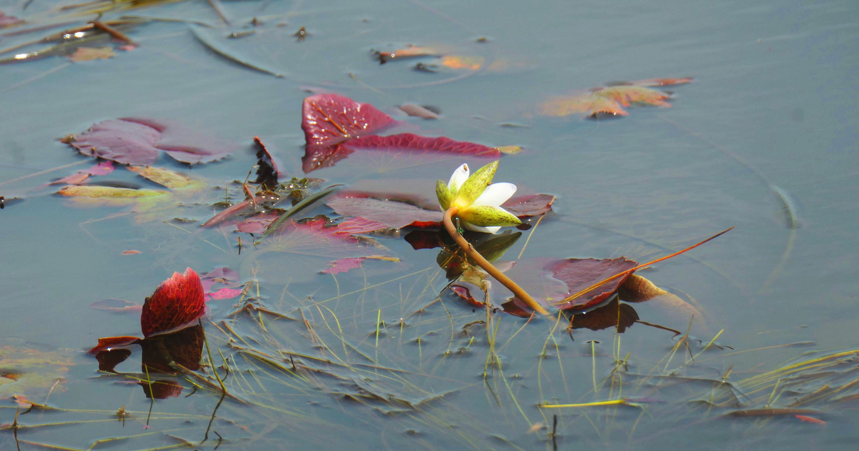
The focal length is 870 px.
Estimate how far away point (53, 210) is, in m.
0.762
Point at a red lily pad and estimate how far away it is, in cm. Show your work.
Location: (394, 152)
Edges: (301, 158), (496, 148)
Apparent size = sqrt((496 - 301)**2 + (158 - 148)**2) = 195 px
Real size ~ 18.4 cm
Depth = focal length * real size / apparent size = 870 * 18.4 / 195 = 82.1 cm
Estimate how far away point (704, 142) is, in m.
0.822
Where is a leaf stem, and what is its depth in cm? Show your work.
Location: (632, 270)
Edges: (555, 302), (732, 227)
Apparent size = sqrt((732 - 555)**2 + (302 - 227)**2) = 192 px
Real size ~ 13.9 cm
Depth = focal length * real size / apparent size = 870 * 13.9 / 192 = 63.0 cm
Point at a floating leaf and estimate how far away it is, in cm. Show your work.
Location: (413, 203)
Edges: (325, 201), (550, 206)
Apparent size = sqrt((550 - 325)**2 + (206 - 201)**2) = 225 px
Real size ~ 19.1 cm
Depth = focal length * real size / apparent size = 870 * 19.1 / 225 = 73.9 cm
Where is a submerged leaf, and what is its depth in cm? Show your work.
Location: (149, 141)
Edges: (75, 138), (236, 147)
Apparent size = sqrt((236 - 75)**2 + (147 - 138)**2) = 161 px
Real size ~ 15.9 cm
Depth = focal length * real size / apparent size = 870 * 15.9 / 161 = 85.9 cm
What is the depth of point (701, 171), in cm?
77.7
